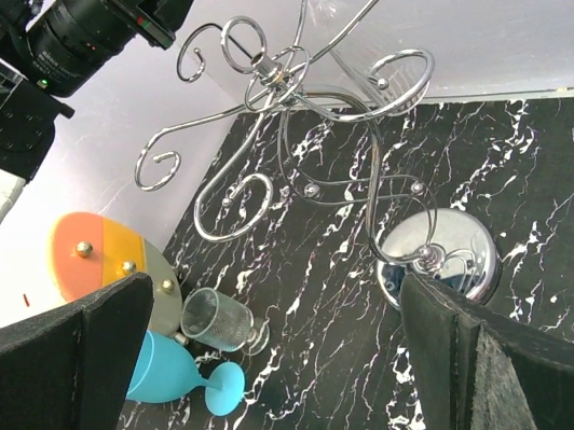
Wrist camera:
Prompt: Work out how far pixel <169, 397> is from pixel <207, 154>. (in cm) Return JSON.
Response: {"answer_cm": 55.8}

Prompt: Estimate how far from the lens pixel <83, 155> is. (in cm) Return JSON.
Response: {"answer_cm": 77.5}

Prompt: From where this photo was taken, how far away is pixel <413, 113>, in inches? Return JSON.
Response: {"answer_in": 25.5}

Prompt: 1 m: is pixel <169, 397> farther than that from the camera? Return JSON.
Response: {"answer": false}

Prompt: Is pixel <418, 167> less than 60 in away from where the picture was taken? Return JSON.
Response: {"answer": true}

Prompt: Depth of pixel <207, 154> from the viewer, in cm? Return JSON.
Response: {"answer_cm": 93.9}

